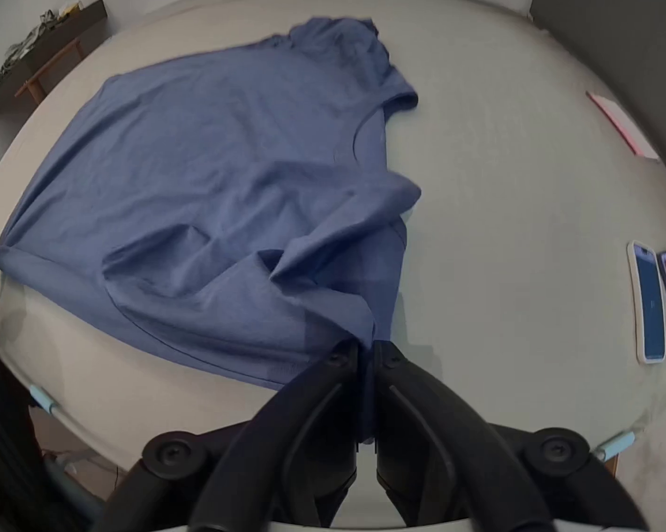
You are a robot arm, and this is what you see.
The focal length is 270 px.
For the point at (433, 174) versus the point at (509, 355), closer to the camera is the point at (509, 355).
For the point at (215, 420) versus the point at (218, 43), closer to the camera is the point at (215, 420).
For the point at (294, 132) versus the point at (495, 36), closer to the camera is the point at (294, 132).
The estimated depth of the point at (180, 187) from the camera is 8.9 inches.
